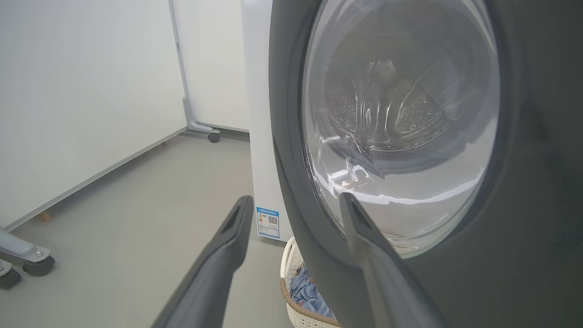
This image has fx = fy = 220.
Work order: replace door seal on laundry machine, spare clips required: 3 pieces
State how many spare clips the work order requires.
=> The work order requires 3 pieces.
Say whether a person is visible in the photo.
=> No, nobody is visible.
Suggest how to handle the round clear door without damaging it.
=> Grip its rim and swing gently.
From this vantage point, how far off is the spot at pixel column 52, row 184? Reply in plain English.
=> 65.6 centimetres, roughly.
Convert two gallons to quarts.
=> Eight quarts.
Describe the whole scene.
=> Two dark gripper fingers reach in front of a front-loading machine with a round transparent door. A light-coloured basket holding blue fabric sits on the grey floor beneath the door. White panels on wheeled stands enclose the area on the left and in the back.
